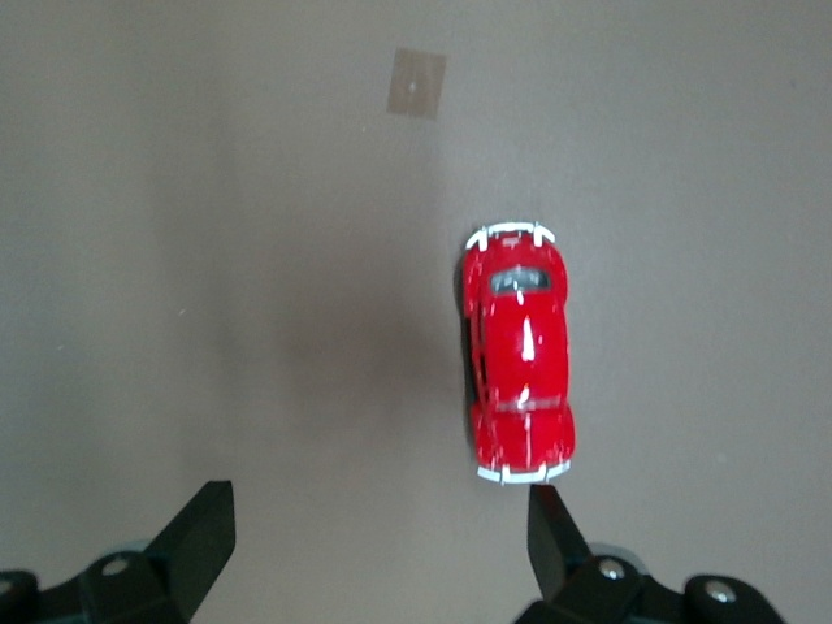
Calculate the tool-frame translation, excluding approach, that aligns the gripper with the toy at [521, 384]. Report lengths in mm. You'd move 53 millimeters right and 26 millimeters up.
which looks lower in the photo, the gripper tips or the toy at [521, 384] The gripper tips are lower in the photo.
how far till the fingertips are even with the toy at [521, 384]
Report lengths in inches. 1.7 inches forward.
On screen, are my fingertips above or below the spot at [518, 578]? In the shot, the fingertips are above the spot at [518, 578].
